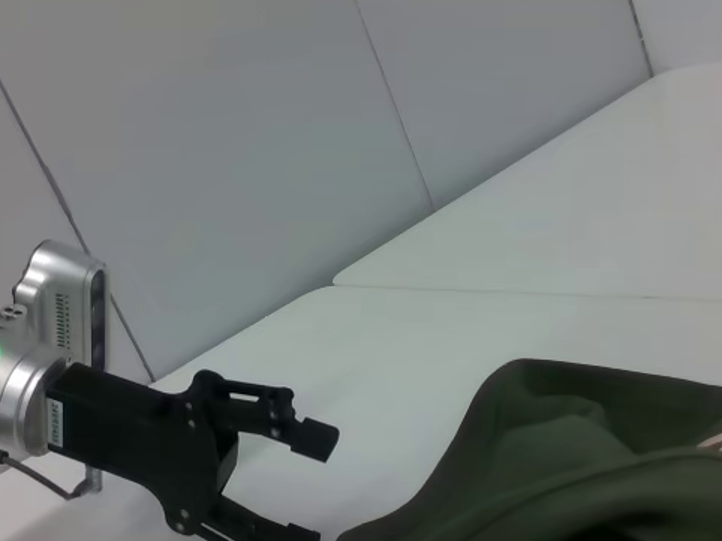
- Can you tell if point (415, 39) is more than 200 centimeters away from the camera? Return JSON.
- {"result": false}
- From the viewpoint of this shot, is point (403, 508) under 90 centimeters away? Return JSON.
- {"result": true}
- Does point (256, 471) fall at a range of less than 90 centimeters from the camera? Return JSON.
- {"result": true}
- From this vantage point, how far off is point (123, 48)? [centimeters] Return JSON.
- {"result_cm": 84.9}
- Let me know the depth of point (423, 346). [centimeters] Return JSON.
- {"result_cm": 68.2}
